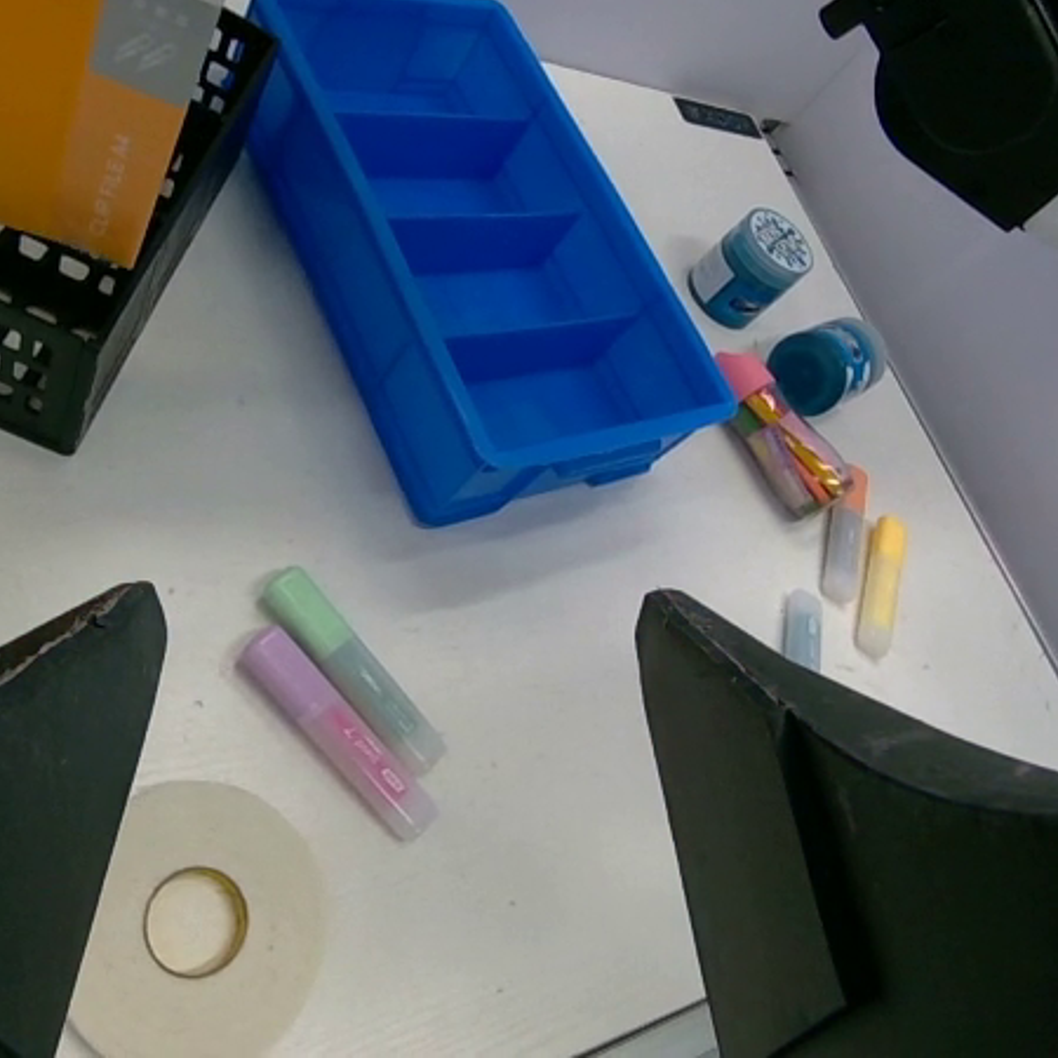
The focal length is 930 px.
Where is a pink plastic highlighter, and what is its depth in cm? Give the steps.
Pixel: (271, 659)
Edges: (255, 640), (424, 826)
Size in the image = √((424 − 255)² + (826 − 640)²) = 251 px
Real size ≈ 11.7 cm
Distance from the camera = focal length × real size / size in the image = 930 × 11.7 / 251 = 43.4 cm
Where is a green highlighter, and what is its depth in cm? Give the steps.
Pixel: (297, 605)
Edges: (273, 576), (435, 760)
Size in the image = √((435 − 273)² + (760 − 576)²) = 245 px
Real size ≈ 11.7 cm
Distance from the camera = focal length × real size / size in the image = 930 × 11.7 / 245 = 44.4 cm
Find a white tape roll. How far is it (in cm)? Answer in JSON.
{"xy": [135, 1009], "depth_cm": 34.5}
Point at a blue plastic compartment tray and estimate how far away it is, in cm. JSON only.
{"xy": [527, 358], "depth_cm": 57.7}
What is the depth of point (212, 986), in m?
0.360
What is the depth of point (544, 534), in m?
0.551
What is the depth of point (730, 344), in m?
0.726
